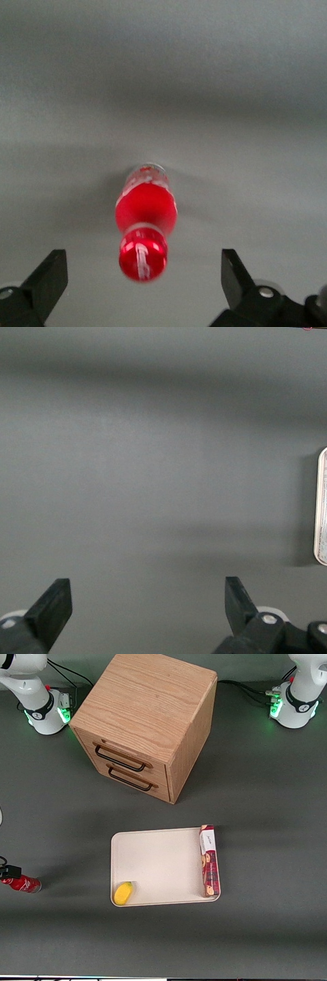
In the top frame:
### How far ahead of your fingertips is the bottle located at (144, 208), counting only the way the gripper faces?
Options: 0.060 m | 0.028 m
0.028 m

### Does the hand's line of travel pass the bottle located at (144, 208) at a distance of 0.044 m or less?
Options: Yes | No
Yes

